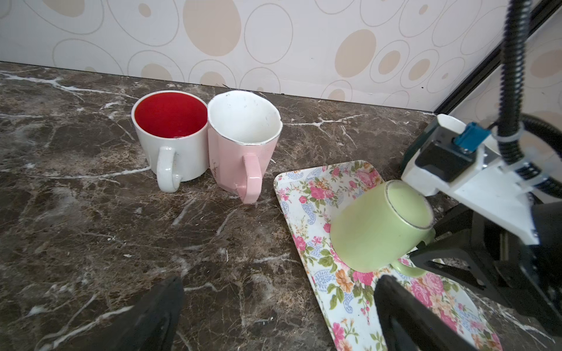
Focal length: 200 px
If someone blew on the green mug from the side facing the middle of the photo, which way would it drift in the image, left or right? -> right
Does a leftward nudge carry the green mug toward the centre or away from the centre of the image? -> toward the centre
